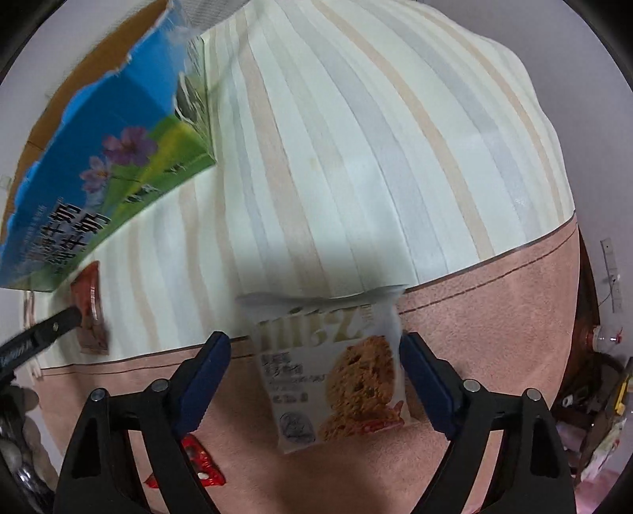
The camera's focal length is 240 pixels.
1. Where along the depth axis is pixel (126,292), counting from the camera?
7 inches
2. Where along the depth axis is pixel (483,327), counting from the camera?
5 inches
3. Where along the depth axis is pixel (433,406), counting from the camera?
3 inches
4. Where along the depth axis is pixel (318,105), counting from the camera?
6 inches
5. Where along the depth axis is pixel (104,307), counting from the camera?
7 inches
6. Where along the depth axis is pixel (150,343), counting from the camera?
6 inches
